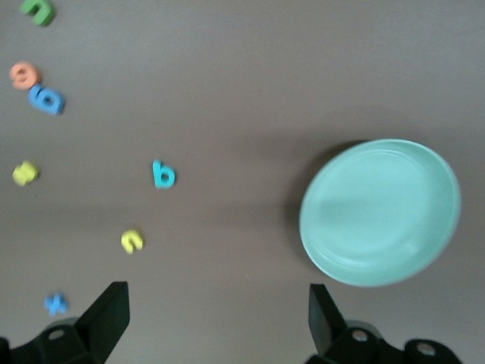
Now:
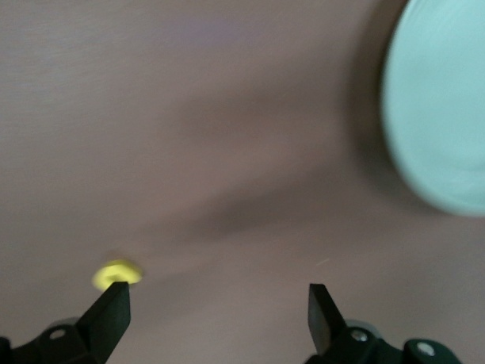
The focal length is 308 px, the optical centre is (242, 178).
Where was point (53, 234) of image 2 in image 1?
[110, 204]
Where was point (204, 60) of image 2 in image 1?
[224, 149]
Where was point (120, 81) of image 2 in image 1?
[179, 144]
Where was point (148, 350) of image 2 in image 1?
[130, 289]
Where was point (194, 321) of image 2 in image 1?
[164, 282]
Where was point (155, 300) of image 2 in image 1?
[147, 261]
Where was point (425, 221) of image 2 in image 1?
[314, 274]
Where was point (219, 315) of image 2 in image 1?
[180, 283]
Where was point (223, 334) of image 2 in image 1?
[177, 296]
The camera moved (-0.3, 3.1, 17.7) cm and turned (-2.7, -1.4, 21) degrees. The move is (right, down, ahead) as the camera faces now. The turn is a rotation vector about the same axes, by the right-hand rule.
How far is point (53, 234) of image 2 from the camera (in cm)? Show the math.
In image 1: (110, 204)
Lens distortion: small
With the camera's turn undone = (110, 204) rotated by (2.7, 1.4, -21) degrees = (135, 233)
Shift in x = 135 - 53 = 82 px
Pixels from centre = 135 - 242 = -107 px
Depth = (focal length * move right - pixels from centre * move ahead) / shift = (308 * (-0.3) - (-107) * 17.7) / 82 = (-92.4 - (-1893.9)) / 82 = 1801.5 / 82 = 22.0 cm
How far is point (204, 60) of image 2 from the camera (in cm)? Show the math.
In image 1: (224, 149)
Lens distortion: small
With the camera's turn undone = (224, 149) rotated by (2.7, 1.4, -21) degrees = (219, 142)
Shift in y = 142 - 60 = 82 px
Pixels from centre = 142 - 178 = -36 px
Depth = (focal length * move down - pixels from centre * move ahead) / shift = (308 * 3.1 - (-36) * 17.7) / 82 = (954.8 - (-637.2)) / 82 = 1592 / 82 = 19.4 cm
